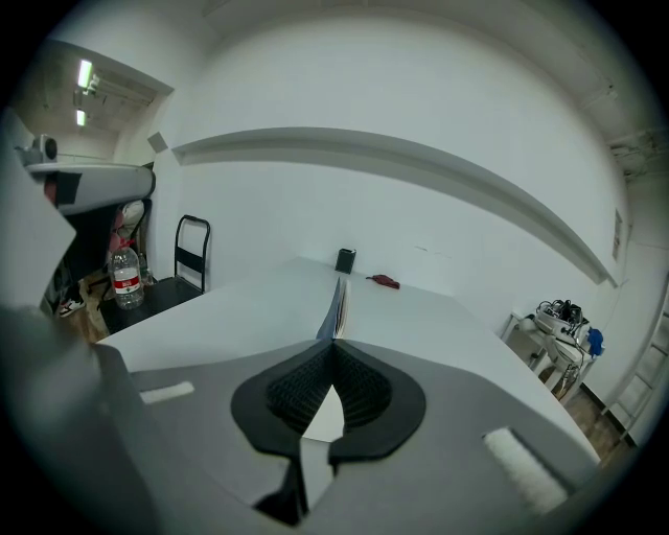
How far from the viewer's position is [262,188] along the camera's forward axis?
1353mm

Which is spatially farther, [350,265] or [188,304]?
[350,265]

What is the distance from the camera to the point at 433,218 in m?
1.05

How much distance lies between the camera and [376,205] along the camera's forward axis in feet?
3.72

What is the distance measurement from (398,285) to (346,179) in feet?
2.91

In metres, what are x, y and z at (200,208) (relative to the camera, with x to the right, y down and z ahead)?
(-1.662, -0.785, 1.647)

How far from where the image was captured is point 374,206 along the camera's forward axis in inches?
44.82

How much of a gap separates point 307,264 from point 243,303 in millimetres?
675

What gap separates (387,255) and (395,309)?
56.7cm

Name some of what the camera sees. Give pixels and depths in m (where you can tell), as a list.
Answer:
- cover [339, 300]
- small black box [345, 258]: 1.123 m

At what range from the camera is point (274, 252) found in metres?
1.45

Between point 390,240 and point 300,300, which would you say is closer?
point 300,300

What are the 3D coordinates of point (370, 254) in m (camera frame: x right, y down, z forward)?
(0.304, -0.121, 1.219)

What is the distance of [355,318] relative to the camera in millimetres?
591

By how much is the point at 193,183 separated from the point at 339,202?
6.690 feet

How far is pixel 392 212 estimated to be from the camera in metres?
1.12

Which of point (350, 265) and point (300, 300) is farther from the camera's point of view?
point (350, 265)

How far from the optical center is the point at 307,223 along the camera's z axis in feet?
4.27
